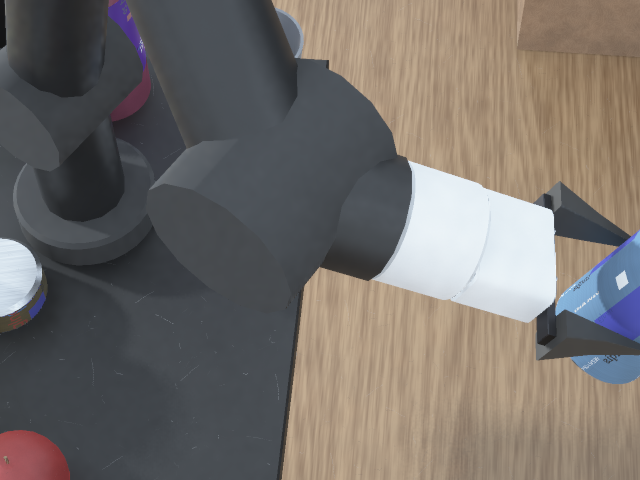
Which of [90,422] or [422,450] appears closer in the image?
[90,422]

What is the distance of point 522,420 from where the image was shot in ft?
6.147

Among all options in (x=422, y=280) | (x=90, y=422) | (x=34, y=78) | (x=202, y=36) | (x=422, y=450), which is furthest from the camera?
(x=422, y=450)

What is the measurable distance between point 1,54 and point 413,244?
1.549 ft

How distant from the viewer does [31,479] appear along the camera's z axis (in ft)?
3.448

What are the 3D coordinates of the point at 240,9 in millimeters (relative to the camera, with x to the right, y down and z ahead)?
(-43, -125, 731)

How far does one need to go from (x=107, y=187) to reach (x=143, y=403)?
197 mm

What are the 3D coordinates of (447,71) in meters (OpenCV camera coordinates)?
(0.211, -0.279, 2.223)

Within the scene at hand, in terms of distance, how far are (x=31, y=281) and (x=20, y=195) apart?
0.315 feet

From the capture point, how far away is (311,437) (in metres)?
1.863

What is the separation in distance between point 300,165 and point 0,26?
2.270 feet

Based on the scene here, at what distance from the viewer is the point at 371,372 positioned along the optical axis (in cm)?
191.7

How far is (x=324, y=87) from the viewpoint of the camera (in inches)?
29.54

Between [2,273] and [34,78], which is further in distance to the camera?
[2,273]

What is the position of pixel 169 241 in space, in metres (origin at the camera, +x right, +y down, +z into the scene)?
(-0.087, 0.001, 0.780)

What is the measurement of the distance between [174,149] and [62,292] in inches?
7.38

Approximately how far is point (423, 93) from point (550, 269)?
141.5cm

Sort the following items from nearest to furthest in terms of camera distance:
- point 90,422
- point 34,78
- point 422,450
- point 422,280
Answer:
1. point 422,280
2. point 34,78
3. point 90,422
4. point 422,450

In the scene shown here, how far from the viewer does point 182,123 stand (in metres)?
0.752

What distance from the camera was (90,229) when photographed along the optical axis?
1.224 meters

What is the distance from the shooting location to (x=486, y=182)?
82.60 inches

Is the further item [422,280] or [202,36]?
[422,280]

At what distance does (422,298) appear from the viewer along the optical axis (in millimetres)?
1984
